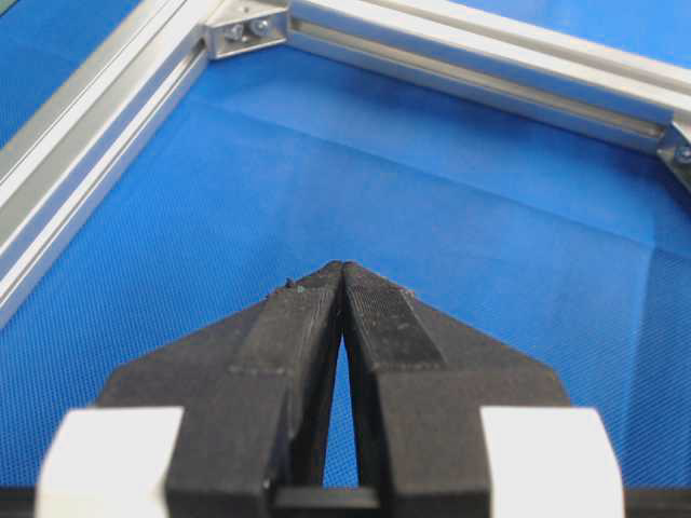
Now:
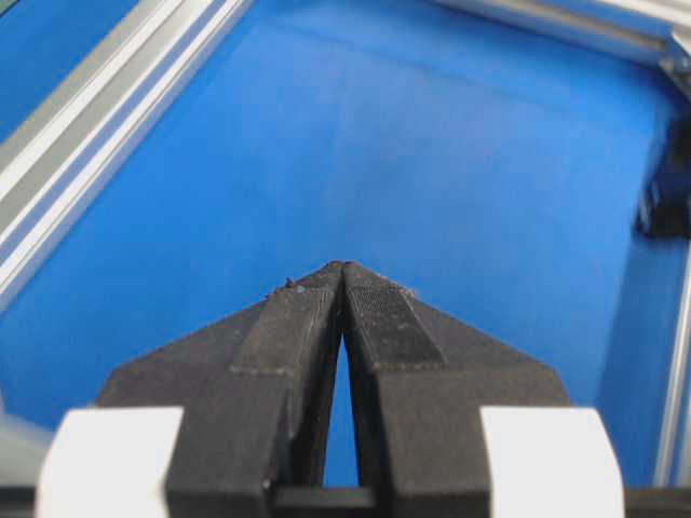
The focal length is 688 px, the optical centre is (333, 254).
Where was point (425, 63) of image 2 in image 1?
[388, 157]
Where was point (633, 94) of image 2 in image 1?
[630, 191]
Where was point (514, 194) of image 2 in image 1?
[493, 330]
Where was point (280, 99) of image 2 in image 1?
[214, 210]
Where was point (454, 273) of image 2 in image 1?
hidden
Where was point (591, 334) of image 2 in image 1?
out of view
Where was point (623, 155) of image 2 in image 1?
[621, 273]
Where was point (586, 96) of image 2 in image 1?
[576, 196]
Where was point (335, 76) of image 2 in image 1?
[281, 177]
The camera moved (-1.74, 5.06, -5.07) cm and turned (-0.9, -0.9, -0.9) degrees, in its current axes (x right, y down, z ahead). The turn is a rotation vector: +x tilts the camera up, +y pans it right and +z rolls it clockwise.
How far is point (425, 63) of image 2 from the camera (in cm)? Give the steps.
Same point in image 1: (388, 157)
Lens distortion: small
Corrected for the turn = (388, 157) rotated by (0.9, 0.9, 0.9) degrees = (401, 147)
Shift in y = 147 - 63 = 84 px
Pixels from centre = 147 - 254 = -107 px
Depth = (focal length * move down - pixels from centre * move ahead) / shift = (688 * 5.06 - (-107) * (-5.07)) / 84 = (3481.28 - 542.49) / 84 = 2938.79 / 84 = 35.0 cm
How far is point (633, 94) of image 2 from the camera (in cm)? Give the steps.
Same point in image 1: (630, 191)
Lens distortion: small
Corrected for the turn = (630, 191) rotated by (0.9, 0.9, 0.9) degrees = (644, 184)
Shift in y = 184 - 94 = 90 px
Pixels from centre = 184 - 254 = -70 px
Depth = (focal length * move down - pixels from centre * move ahead) / shift = (688 * 5.06 - (-70) * (-5.07)) / 90 = (3481.28 - 354.9) / 90 = 3126.38 / 90 = 34.7 cm
